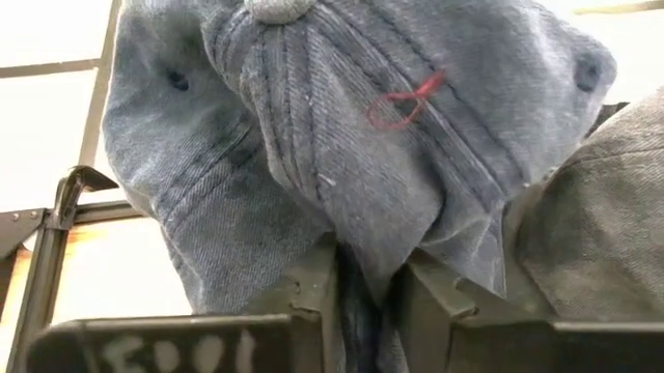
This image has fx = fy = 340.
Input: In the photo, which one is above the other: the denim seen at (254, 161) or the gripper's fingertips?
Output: the denim seen at (254, 161)
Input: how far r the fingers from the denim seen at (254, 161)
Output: 4.5 cm
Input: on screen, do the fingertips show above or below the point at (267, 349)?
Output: above
